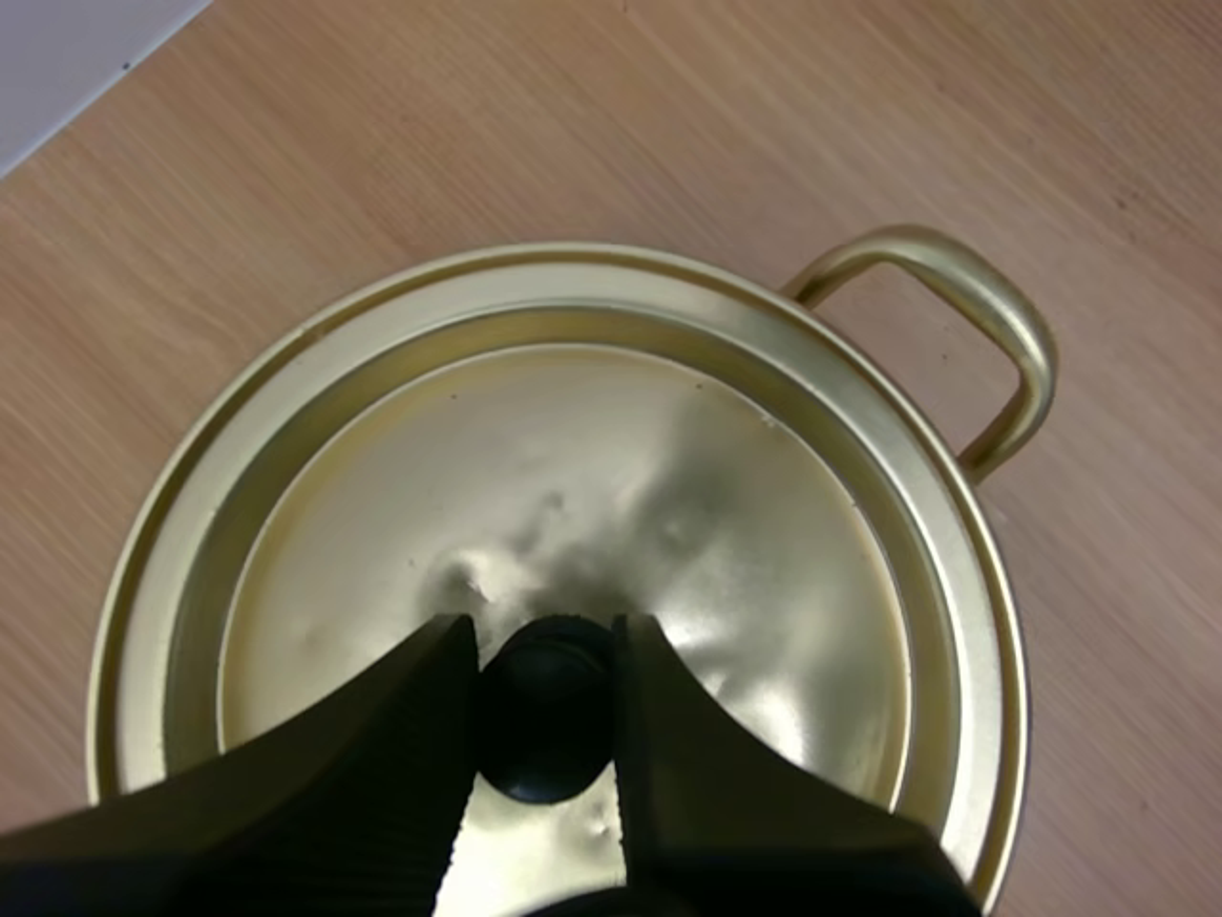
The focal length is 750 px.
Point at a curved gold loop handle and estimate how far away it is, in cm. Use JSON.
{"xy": [930, 256], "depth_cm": 13.4}
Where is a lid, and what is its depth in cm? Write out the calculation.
Location: (520, 434)
Opposite edges: (152, 496), (1011, 599)
Size in pixels = √((1011 − 152)² + (599 − 496)²) = 865 px
True size ≈ 16.3 cm
Distance from the camera = focal length × true size / size in pixels = 750 × 16.3 / 865 = 14.1 cm
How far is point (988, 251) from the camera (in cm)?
23.1
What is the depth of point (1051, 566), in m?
0.219
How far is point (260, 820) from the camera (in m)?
0.060
